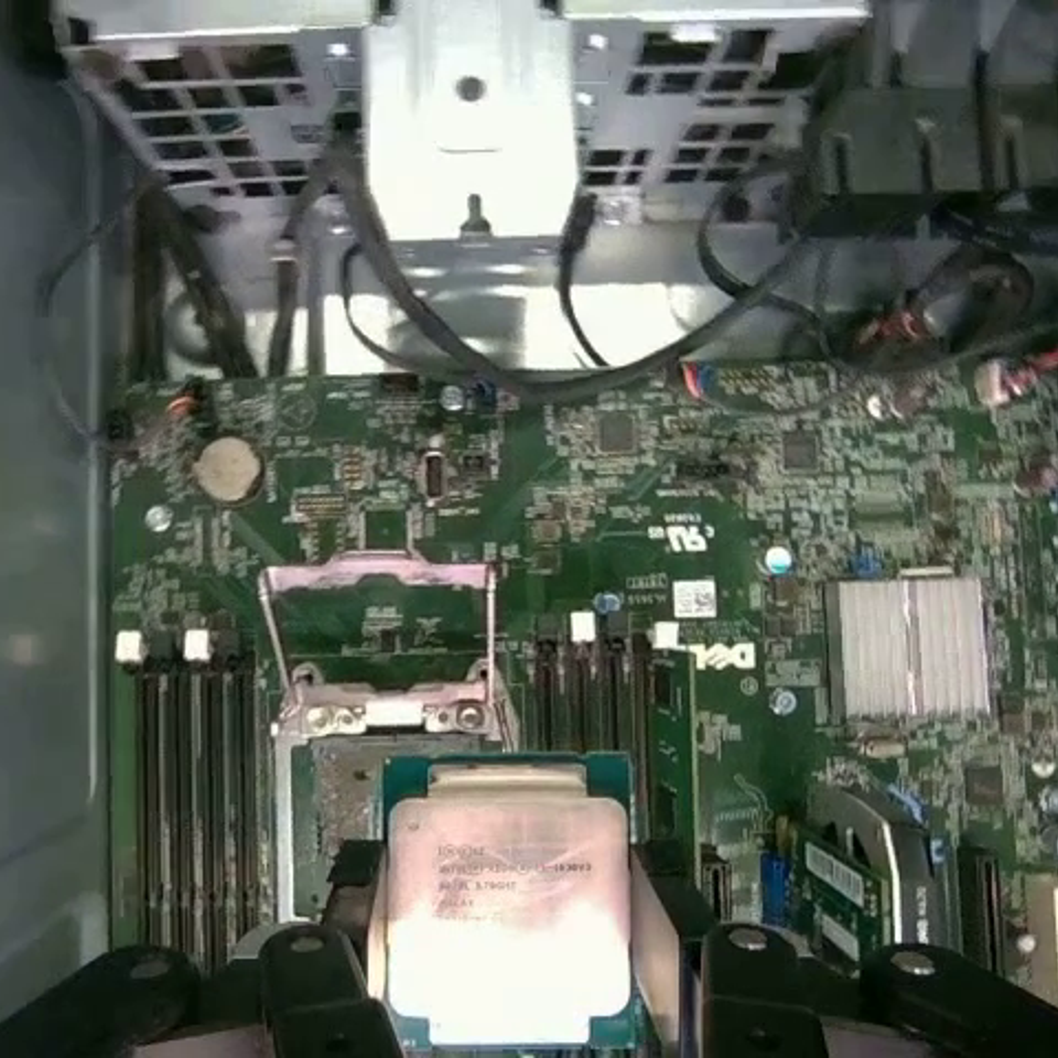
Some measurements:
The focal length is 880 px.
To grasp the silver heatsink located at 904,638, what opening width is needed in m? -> 0.045 metres
